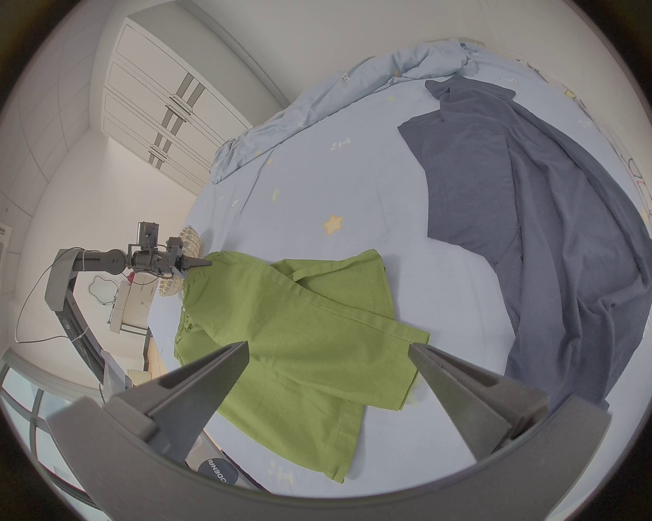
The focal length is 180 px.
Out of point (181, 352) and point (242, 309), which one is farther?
point (181, 352)

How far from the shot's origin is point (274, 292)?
23.5 cm

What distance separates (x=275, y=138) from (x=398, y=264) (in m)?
0.70

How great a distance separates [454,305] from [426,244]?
2.98 inches

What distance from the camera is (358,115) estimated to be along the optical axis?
0.40m

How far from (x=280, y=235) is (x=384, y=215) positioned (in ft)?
0.65

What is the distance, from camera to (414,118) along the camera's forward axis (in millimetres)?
276

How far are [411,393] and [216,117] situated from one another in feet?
5.56

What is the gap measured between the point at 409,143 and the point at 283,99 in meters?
1.62

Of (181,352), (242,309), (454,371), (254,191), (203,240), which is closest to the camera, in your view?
(454,371)

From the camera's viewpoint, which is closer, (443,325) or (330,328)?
(443,325)

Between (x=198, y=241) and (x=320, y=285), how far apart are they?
546mm

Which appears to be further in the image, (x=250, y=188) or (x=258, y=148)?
(x=258, y=148)

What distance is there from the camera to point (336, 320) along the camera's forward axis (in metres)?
0.19

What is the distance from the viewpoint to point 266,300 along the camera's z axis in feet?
0.76

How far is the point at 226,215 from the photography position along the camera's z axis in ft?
1.79

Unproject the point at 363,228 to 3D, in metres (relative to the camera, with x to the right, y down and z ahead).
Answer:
(0.053, -0.045, 0.243)

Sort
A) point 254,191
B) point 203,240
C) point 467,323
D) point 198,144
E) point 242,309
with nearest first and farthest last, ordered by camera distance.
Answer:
point 467,323, point 242,309, point 254,191, point 203,240, point 198,144

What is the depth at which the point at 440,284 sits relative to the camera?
16.4 centimetres

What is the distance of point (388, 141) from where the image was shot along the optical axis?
0.29 metres

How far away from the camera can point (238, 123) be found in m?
1.01

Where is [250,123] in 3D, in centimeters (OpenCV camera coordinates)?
(-54.6, -98.9, 101.5)

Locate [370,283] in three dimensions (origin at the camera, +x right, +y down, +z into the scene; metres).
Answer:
(0.051, 0.026, 0.197)
